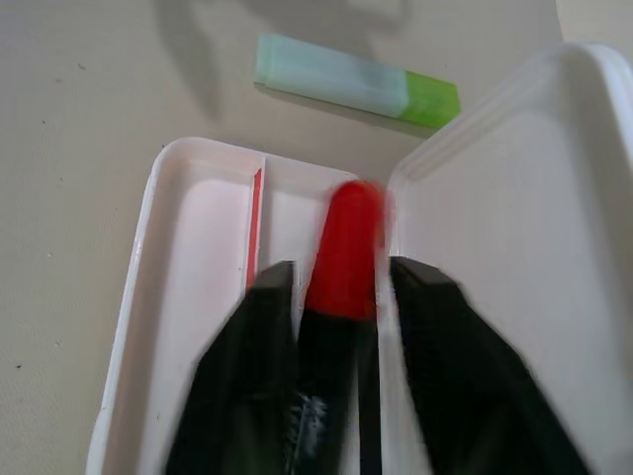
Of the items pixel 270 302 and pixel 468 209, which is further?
pixel 468 209

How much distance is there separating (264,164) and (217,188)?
21 mm

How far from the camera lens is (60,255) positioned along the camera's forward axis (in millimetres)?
126

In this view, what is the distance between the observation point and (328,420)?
0.121 meters

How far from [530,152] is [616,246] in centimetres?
3.4

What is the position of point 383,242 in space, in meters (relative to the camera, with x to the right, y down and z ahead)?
(0.028, 0.003, 0.150)

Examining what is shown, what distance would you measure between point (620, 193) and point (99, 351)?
0.470 feet

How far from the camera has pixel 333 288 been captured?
13.7 centimetres

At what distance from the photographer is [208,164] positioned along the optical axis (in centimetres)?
14.5

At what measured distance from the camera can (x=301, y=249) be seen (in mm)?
155

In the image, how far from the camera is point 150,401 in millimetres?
121

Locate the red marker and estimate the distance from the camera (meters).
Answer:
(340, 257), 0.142 meters

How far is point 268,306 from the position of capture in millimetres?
77

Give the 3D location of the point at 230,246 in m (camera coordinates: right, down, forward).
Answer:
(-0.030, 0.004, 0.146)

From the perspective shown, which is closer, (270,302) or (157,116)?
(270,302)

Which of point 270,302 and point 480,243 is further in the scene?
point 480,243

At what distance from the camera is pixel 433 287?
0.265 ft
